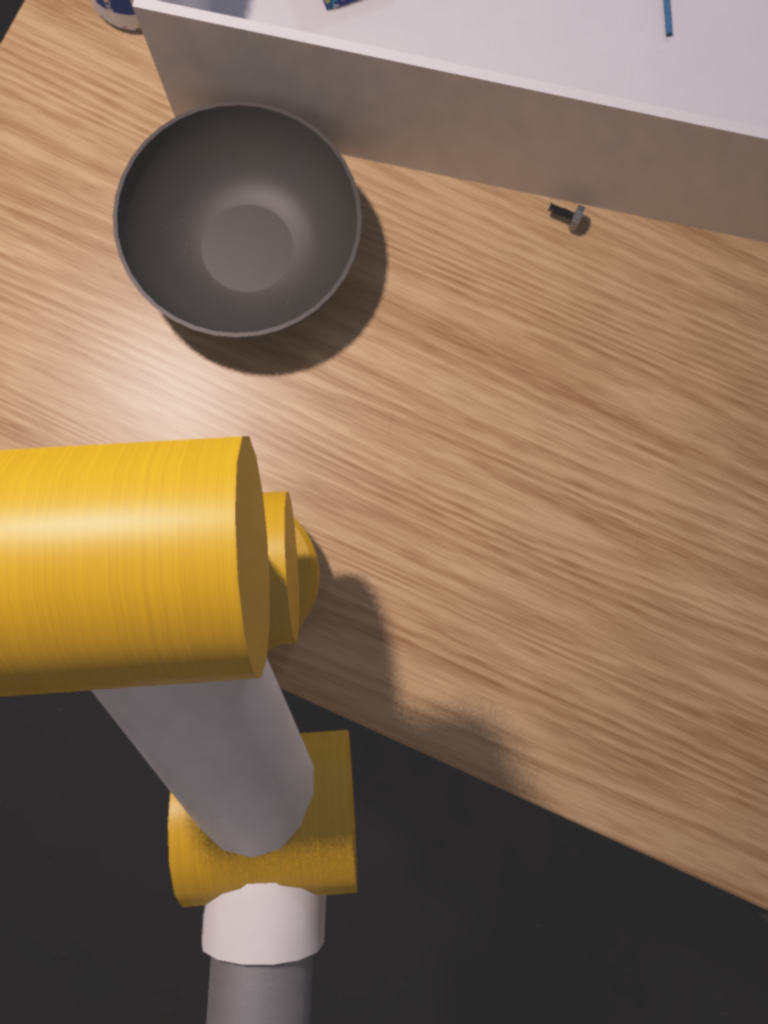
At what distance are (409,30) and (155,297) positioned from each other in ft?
1.033

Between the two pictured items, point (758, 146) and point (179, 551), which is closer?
point (179, 551)

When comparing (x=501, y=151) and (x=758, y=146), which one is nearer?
(x=758, y=146)

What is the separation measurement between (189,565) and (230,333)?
33.8cm

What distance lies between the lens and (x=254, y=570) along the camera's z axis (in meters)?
0.281

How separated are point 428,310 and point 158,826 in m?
1.048

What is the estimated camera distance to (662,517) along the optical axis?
0.593 meters

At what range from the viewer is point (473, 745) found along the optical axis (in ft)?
1.868

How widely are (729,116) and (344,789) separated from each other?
2.007 ft

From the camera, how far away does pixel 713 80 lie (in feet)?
2.072

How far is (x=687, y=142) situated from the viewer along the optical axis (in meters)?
0.520

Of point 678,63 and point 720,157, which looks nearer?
point 720,157

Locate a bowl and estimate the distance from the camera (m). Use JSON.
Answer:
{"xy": [237, 219], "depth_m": 0.602}

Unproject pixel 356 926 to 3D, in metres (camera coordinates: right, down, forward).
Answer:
(-0.046, 0.697, 1.267)

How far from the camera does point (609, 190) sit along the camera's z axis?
23.32 inches

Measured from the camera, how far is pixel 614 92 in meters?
0.627

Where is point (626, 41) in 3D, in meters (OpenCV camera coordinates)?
(0.203, -0.395, 0.632)

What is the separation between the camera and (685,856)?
22.30 inches
